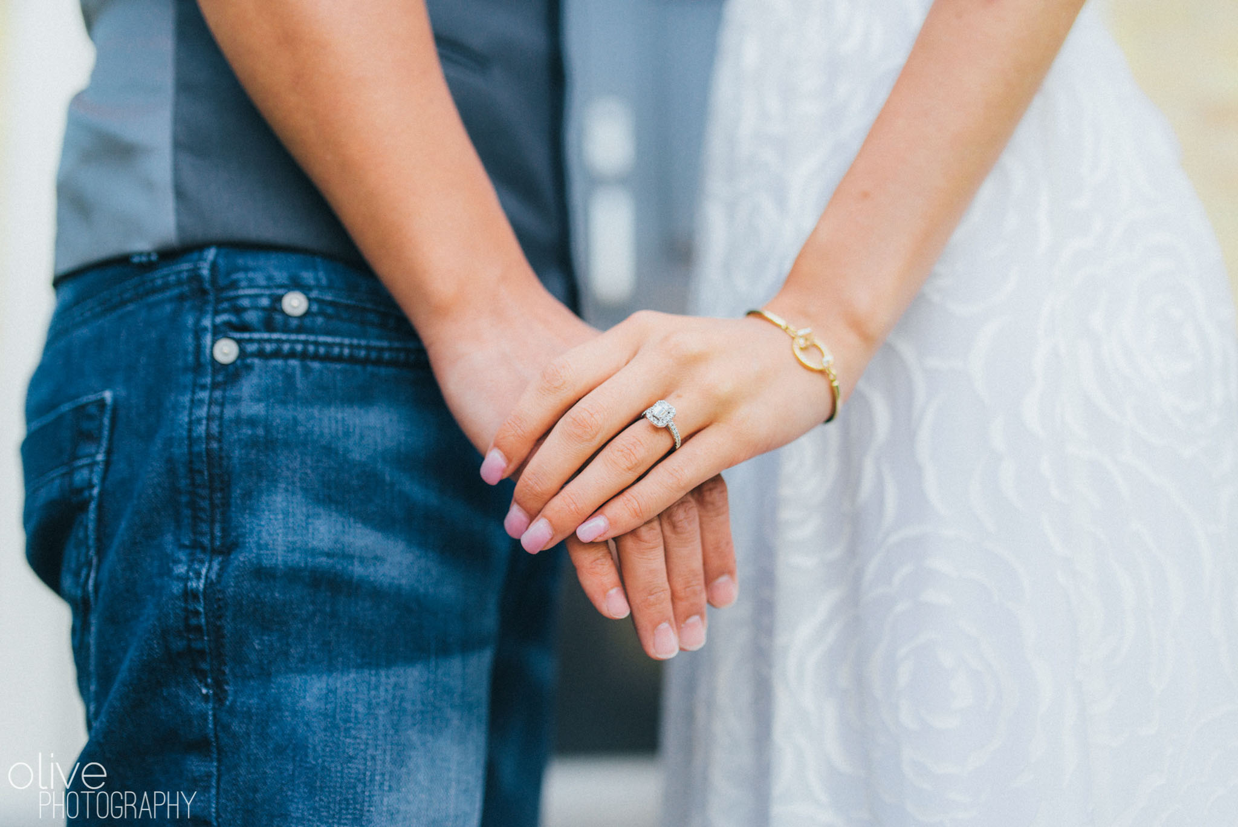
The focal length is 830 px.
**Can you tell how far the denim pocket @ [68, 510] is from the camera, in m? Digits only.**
0.385

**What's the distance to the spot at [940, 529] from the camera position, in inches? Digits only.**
15.4

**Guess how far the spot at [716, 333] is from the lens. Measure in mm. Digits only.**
375

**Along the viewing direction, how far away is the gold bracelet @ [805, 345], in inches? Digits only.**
15.4

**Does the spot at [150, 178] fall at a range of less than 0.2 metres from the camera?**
No.

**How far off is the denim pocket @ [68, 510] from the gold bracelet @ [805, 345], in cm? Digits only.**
35.3

